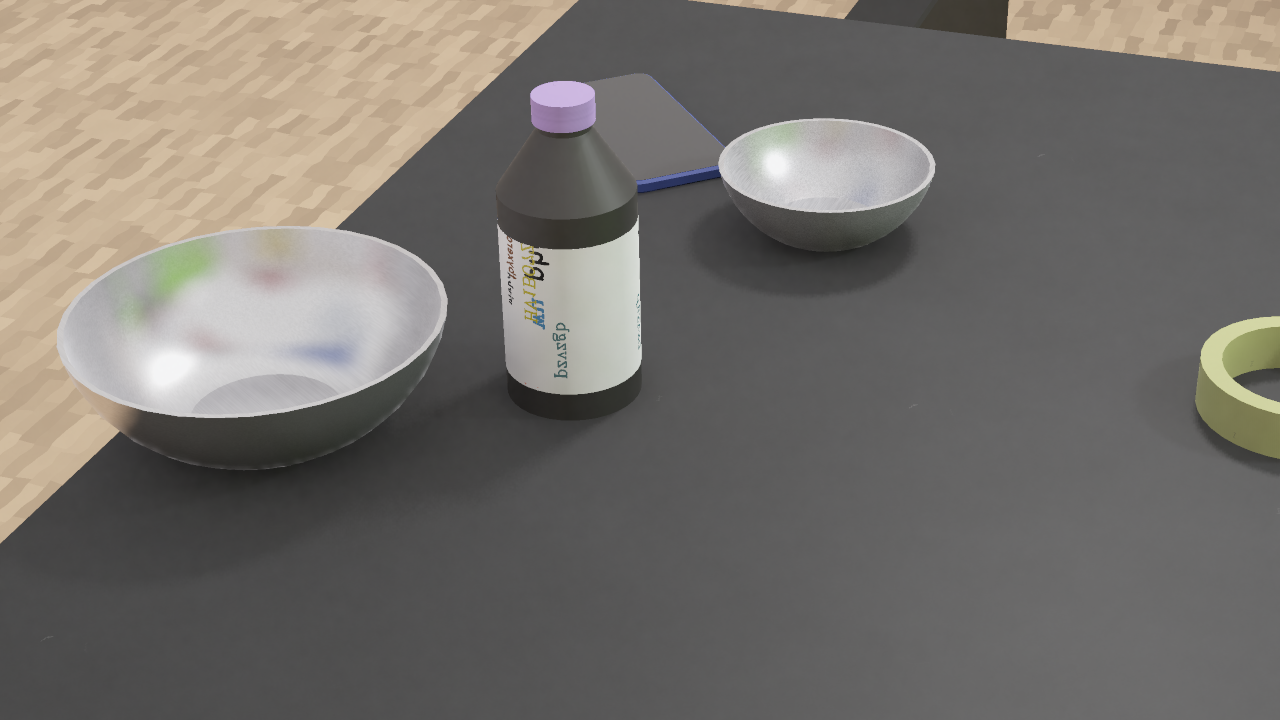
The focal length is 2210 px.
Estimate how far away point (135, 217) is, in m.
2.655
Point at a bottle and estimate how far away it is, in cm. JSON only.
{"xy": [569, 264], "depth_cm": 103.0}
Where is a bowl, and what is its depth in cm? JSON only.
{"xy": [826, 181], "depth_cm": 127.0}
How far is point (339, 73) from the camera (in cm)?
301.7
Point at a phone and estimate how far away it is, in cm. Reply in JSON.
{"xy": [653, 133], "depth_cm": 133.7}
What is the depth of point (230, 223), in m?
2.636
